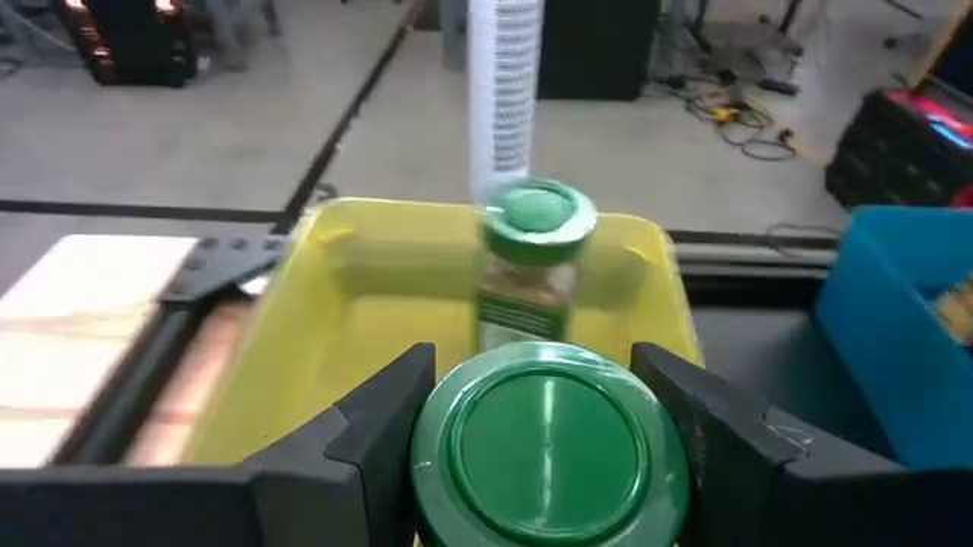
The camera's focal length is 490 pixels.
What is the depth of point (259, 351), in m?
0.22
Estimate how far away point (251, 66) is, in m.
2.77
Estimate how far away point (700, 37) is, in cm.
289.6
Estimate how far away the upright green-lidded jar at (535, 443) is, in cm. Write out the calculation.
Real size ≈ 4.5 cm
Opposite edges: (411, 443), (681, 443)
Size in pixels = 681 - 411 = 270 px
Distance = focal length * real size / size in pixels = 490 * 4.5 / 270 = 8.2 cm
